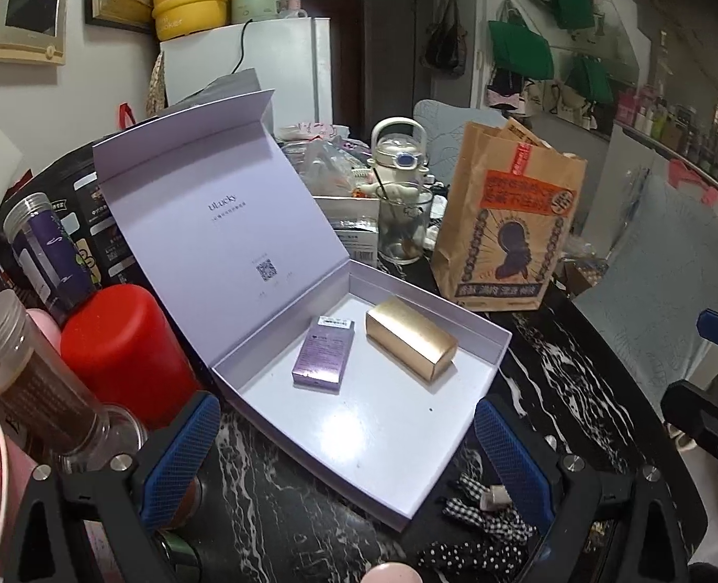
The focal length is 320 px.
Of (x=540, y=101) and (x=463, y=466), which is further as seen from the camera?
(x=540, y=101)

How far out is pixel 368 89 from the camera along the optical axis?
3246 mm

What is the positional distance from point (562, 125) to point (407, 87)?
5.241 ft

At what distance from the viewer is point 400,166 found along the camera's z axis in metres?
0.494

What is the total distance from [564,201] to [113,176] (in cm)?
49.9

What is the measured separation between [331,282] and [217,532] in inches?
12.05

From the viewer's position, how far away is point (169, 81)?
66.5 cm

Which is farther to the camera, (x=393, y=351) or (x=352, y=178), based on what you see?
(x=352, y=178)

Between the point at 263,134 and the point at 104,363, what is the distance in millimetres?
325

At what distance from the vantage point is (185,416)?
0.279ft

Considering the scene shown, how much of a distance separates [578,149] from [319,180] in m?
2.154

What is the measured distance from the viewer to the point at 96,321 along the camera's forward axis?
188mm

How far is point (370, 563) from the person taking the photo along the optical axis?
0.640 feet

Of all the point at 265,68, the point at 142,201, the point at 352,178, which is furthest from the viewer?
the point at 265,68

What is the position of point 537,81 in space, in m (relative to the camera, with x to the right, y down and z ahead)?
(1.170, -1.370, 1.518)

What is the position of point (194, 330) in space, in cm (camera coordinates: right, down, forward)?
(-15.4, 3.6, 27.3)

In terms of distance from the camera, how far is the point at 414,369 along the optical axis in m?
0.340

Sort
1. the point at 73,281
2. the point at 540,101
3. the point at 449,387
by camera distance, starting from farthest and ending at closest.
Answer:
1. the point at 540,101
2. the point at 449,387
3. the point at 73,281

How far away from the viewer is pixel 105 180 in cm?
23.3

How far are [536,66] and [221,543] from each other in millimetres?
2233

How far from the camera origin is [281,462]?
0.871 ft

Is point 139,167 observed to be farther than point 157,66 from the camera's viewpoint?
No

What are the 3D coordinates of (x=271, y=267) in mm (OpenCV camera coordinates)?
(-94, -27, 338)
